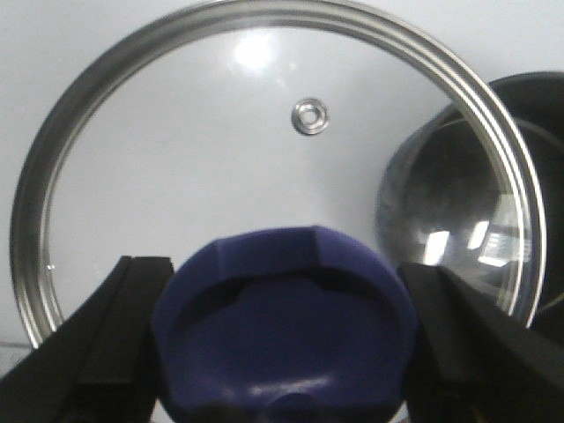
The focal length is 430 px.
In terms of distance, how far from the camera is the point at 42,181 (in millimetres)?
148

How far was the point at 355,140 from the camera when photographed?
12.62 inches

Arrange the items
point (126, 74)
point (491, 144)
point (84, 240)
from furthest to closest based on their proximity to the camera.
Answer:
1. point (84, 240)
2. point (491, 144)
3. point (126, 74)

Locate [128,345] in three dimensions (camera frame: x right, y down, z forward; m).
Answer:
(-0.028, 0.028, 0.079)

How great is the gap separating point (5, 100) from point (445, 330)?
0.36 m

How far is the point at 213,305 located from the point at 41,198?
97mm

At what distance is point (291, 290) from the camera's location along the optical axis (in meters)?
0.09

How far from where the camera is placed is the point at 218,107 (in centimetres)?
32.7

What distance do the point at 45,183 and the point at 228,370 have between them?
101mm

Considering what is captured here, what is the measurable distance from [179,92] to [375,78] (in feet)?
0.48

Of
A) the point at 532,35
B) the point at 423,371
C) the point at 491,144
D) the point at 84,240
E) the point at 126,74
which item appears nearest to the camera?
the point at 423,371

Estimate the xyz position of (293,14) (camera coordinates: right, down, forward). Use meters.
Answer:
(0.004, -0.062, 0.152)

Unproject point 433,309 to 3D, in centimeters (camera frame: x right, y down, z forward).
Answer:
(3.2, 2.5, 9.2)

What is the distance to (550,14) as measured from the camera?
29.8cm

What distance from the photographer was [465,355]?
82mm

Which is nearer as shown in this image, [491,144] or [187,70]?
[491,144]

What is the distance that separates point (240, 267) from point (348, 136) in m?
0.25

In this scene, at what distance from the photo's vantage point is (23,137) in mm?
334

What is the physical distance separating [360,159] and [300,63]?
8.4cm

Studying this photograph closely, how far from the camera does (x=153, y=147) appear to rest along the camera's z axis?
33.1 centimetres

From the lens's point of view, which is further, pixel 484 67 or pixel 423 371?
pixel 484 67

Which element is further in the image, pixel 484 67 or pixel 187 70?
pixel 187 70

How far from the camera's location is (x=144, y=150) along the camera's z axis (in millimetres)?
331
